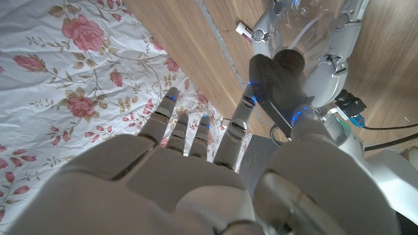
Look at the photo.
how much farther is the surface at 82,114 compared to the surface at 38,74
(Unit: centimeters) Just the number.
6.7
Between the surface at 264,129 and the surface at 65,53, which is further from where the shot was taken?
surface at 264,129
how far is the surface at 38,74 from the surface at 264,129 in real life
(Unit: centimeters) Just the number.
82.8
